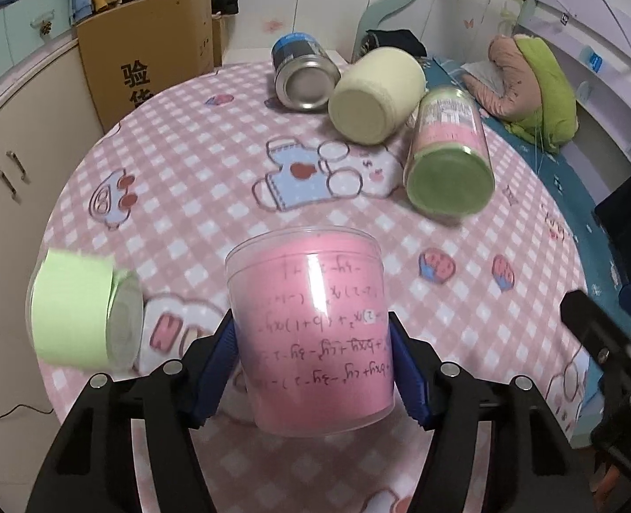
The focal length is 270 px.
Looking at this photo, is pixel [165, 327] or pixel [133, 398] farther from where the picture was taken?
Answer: pixel [165, 327]
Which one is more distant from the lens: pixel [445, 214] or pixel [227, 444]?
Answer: pixel [445, 214]
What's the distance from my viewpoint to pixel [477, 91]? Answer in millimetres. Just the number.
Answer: 1073
